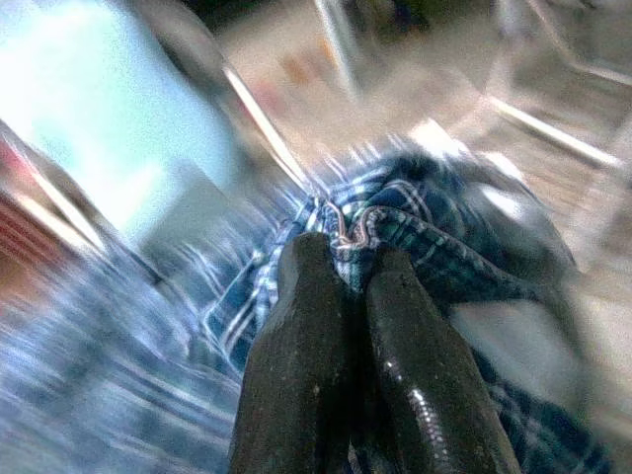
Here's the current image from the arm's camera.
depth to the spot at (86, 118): 27.8 inches.
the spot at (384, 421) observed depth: 2.6 inches.
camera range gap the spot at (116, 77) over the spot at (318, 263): 24.7 inches.
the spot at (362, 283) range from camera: 2.9 inches.
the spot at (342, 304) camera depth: 2.6 inches.
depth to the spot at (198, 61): 30.8 inches.
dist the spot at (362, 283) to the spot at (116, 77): 30.7 inches.
